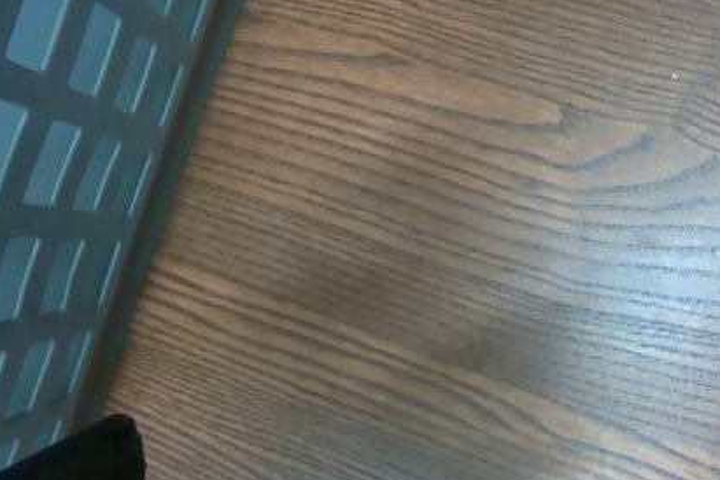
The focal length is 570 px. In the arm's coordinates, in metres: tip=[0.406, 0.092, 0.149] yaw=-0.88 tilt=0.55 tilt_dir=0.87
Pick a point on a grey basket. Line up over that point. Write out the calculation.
Grey basket: pixel (55, 28)
Going straight down, the gripper lands at: (469, 352)
Offset right in the image ~ -0.103 m
Offset up in the image ~ 0.094 m
Image right, in the arm's axes = (cos(yaw), sin(yaw)) = (cos(-0.88), sin(-0.88)) = (0.637, -0.771)
Image up, in the arm's axes = (-sin(yaw), cos(yaw)) = (0.771, 0.637)
Move = offset right * image right + offset up * image up = -0.103 * (0.637, -0.771) + 0.094 * (0.771, 0.637) = (0.007, 0.139) m
Goal = tip + move = (0.406, 0.092) + (0.007, 0.139) = (0.413, 0.231) m
Distance to move = sqrt(0.007**2 + 0.139**2) = 0.139 m
Lined up before moving (within 0.02 m)? 0.139 >= 0.02, so no
